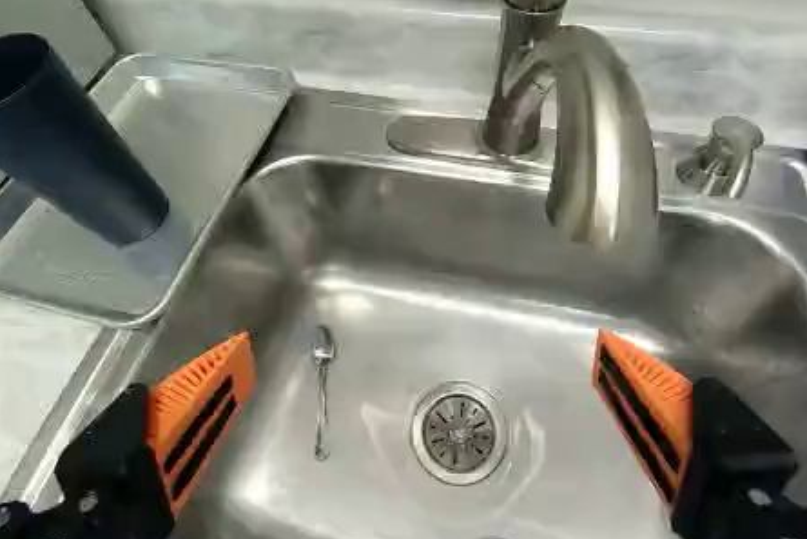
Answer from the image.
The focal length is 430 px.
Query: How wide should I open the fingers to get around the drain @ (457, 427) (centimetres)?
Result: I'd put it at 11.0 centimetres.
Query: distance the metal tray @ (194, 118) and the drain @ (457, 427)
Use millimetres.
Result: I'd say 479 millimetres.
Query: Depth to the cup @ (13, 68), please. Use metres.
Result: 0.320 metres.
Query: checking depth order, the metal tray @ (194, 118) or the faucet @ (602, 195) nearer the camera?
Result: Pretty sure it's the faucet.
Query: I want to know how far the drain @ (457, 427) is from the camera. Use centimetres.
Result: That's 52.1 centimetres.
